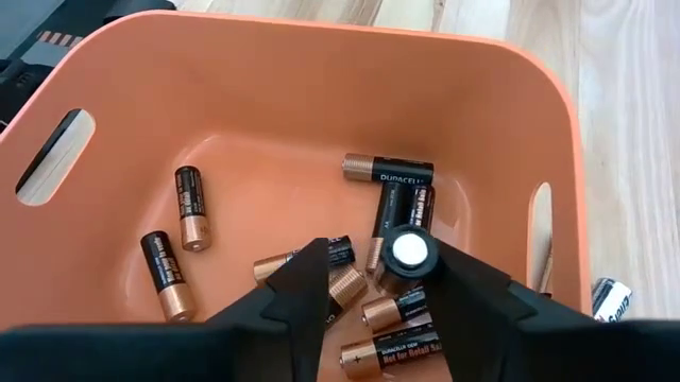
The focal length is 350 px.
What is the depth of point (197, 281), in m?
0.176
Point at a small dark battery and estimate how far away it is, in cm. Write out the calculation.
Position in the image: (364, 168)
Edge pixels: (342, 165), (433, 174)
Apparent size = √((433 − 342)² + (174 − 165)²) = 91 px
Actual size ≈ 4.9 cm
Distance from the camera = focal length × actual size ÷ apparent size = 350 × 4.9 ÷ 91 = 18.8 cm
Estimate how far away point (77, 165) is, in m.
0.155
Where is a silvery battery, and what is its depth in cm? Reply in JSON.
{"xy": [612, 295], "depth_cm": 14.8}
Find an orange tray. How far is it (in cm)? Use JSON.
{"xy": [241, 97], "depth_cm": 18.5}
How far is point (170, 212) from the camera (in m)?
0.193
